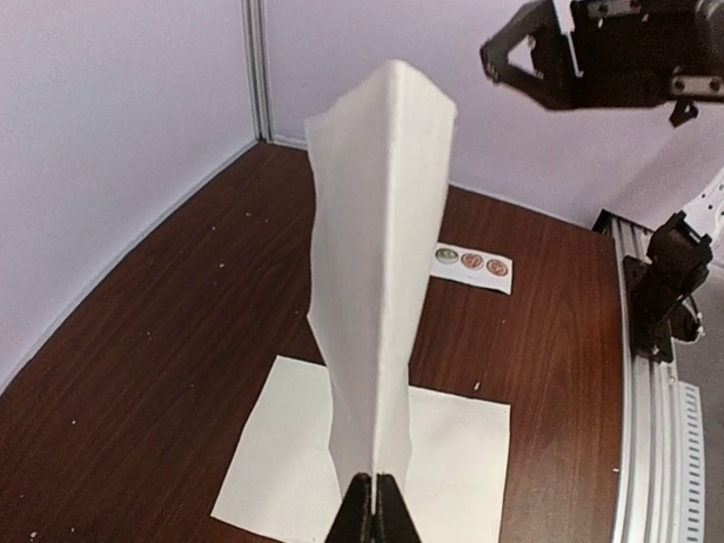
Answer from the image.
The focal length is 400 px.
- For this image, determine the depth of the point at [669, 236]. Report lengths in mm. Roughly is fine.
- 388 millimetres.
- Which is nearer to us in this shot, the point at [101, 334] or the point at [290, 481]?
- The point at [290, 481].
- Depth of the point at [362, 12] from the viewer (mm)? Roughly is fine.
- 576 millimetres.
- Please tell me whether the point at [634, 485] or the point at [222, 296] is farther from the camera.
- The point at [222, 296].
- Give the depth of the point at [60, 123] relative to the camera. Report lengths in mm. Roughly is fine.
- 385 millimetres.
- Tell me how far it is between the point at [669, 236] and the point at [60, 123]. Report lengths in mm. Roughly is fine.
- 782 millimetres.
